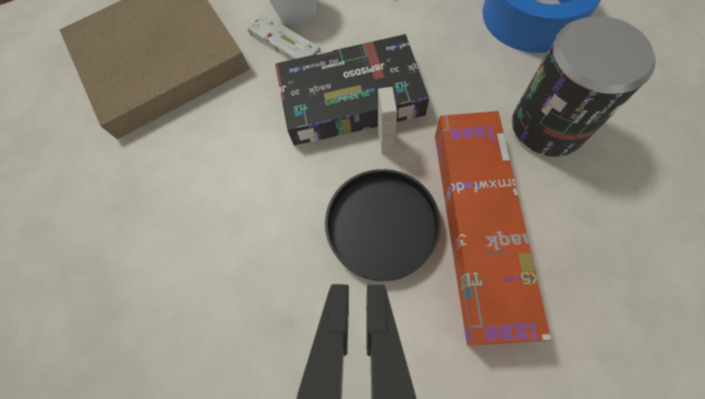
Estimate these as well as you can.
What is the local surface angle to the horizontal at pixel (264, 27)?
Approximately 0°.
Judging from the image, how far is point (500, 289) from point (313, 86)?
Approximately 10in.
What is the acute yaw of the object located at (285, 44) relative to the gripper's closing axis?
Approximately 37°.
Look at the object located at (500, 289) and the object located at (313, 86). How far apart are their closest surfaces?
Approximately 1in.
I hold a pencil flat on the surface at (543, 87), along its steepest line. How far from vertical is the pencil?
Approximately 0°.
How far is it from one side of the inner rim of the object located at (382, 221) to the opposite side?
Approximately 4in.
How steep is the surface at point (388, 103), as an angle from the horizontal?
Approximately 0°.
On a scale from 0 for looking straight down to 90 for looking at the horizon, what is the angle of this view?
Approximately 21°.
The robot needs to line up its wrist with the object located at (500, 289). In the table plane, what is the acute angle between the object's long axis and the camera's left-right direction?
Approximately 87°.
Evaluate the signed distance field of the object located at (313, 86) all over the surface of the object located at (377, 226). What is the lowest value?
Approximately 2in.
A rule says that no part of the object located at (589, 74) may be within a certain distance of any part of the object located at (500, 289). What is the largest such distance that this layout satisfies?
Approximately 1in.
